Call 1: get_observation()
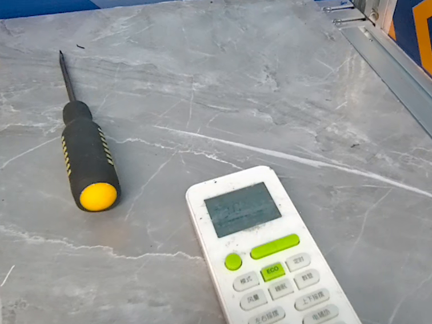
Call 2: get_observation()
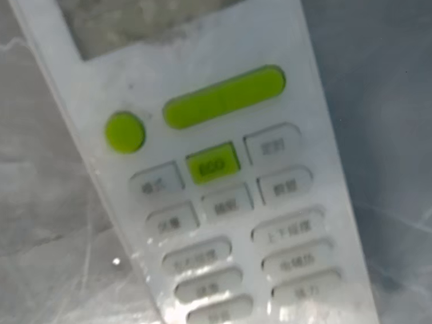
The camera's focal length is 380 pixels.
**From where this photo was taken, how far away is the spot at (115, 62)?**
3.4 in

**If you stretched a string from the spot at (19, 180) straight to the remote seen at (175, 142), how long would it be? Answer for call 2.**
2.0 in

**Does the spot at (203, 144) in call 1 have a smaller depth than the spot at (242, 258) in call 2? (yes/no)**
No

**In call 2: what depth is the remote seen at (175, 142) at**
3.5 in

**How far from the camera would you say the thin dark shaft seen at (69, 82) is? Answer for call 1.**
13.1 in

